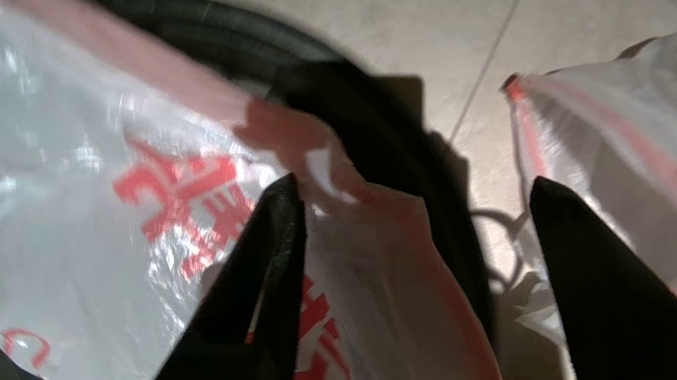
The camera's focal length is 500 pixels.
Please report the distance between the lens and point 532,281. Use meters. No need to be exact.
Somewhere near 0.42 m.
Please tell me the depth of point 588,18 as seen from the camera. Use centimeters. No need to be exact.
About 42 cm from the camera.
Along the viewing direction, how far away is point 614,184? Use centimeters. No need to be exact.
Its depth is about 41 cm.
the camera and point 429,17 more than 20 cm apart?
Yes.
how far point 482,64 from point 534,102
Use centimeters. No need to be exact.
They're about 6 cm apart.
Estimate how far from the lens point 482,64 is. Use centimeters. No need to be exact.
About 43 cm.
